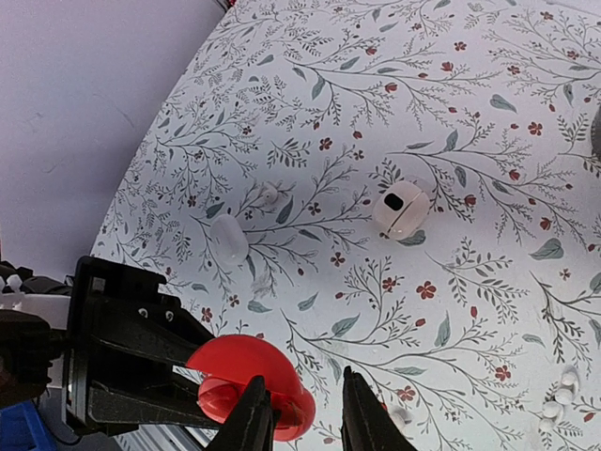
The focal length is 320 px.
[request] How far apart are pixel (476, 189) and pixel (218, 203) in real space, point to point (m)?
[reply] Approx. 0.310 m
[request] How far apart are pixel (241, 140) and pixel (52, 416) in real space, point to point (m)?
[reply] Approx. 0.749 m
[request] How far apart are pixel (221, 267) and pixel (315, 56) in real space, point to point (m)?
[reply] Approx. 0.317 m
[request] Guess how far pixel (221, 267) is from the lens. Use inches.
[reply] Approx. 15.0 in
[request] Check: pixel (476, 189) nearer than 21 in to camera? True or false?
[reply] True
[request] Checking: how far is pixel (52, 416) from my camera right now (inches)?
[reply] Approx. 19.2 in
